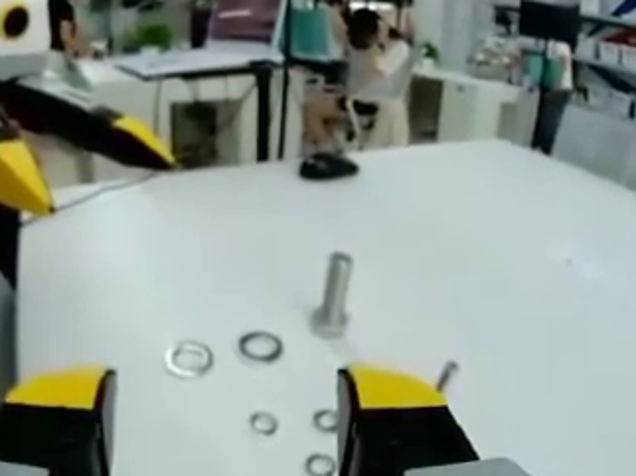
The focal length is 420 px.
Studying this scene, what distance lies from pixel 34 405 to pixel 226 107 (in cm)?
229.9

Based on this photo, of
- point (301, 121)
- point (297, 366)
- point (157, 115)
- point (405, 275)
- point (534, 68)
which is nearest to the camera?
point (297, 366)

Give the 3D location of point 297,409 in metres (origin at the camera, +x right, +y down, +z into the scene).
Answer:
(-0.009, 0.114, 0.263)

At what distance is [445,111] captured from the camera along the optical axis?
3.136 m

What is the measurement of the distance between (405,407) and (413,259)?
0.374 meters

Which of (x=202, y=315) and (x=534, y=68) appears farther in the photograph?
(x=534, y=68)

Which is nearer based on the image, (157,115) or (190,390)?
(190,390)

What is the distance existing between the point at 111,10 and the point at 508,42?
13.993 ft

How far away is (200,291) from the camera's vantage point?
365 mm

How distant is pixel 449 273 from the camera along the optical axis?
442 millimetres

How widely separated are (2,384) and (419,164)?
29.54 inches

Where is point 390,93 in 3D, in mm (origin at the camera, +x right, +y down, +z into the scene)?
(429, -780, 2232)

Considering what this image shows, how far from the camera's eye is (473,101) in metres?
2.915

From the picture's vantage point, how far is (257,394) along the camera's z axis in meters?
0.269

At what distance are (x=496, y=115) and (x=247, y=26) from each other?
284.6 centimetres

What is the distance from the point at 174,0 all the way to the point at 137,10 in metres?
0.454

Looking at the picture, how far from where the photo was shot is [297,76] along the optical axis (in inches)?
90.81

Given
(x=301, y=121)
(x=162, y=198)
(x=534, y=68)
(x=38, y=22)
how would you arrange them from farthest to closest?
(x=534, y=68) → (x=301, y=121) → (x=162, y=198) → (x=38, y=22)

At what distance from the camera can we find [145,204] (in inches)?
20.23

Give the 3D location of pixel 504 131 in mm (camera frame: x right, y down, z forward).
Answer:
(1616, -819, 3225)

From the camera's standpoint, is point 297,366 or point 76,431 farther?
point 297,366

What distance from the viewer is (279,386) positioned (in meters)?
0.279

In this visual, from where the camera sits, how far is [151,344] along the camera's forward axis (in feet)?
0.962
